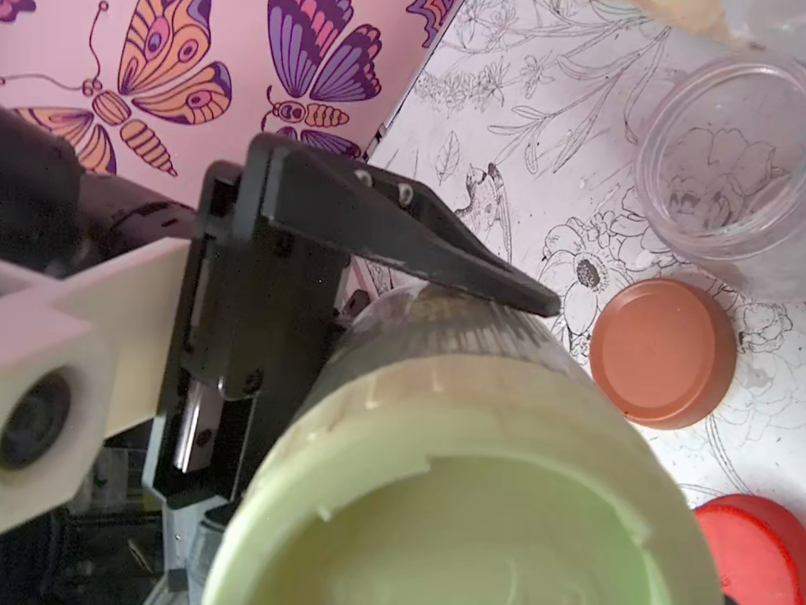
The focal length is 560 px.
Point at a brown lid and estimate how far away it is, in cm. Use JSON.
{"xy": [660, 333], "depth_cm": 32.4}
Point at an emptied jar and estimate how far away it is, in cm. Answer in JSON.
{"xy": [765, 193], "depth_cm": 21.8}
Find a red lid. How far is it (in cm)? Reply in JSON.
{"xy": [775, 574], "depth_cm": 25.0}
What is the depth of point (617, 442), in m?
0.078
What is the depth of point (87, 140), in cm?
59.7
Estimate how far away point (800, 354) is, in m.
0.286
